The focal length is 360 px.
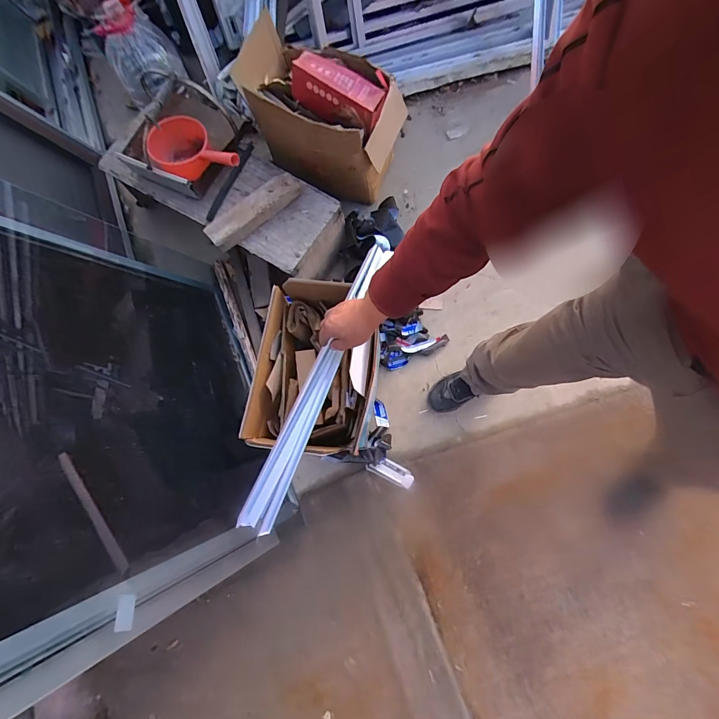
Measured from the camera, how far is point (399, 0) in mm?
1450

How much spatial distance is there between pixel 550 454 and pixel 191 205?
1379 millimetres

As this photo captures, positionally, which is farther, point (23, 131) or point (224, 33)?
point (224, 33)

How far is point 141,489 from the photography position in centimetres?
93.4

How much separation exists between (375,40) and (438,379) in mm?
1431

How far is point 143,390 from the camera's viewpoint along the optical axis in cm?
251.3

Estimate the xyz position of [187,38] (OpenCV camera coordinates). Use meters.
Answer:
(-0.760, -1.413, 1.598)

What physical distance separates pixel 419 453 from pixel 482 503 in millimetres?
241

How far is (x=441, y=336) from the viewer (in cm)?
123.0

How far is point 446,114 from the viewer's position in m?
1.45

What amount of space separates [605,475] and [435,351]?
62.3cm

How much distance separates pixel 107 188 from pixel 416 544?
1.71 m

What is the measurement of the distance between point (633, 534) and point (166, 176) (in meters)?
1.76

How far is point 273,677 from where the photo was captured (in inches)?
40.20

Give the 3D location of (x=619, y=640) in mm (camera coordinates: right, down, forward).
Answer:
(728, 789, 1017)

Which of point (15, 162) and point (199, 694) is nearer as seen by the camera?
point (199, 694)

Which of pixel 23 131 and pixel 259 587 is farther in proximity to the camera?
pixel 23 131

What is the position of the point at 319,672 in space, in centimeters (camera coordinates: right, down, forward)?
(-11.2, 88.0, 102.0)

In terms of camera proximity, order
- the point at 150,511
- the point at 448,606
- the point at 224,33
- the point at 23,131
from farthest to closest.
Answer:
the point at 224,33 → the point at 23,131 → the point at 448,606 → the point at 150,511

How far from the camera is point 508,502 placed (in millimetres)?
1118

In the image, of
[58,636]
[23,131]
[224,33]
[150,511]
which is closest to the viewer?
[58,636]

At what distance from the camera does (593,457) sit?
1095 mm

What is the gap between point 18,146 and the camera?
1173mm
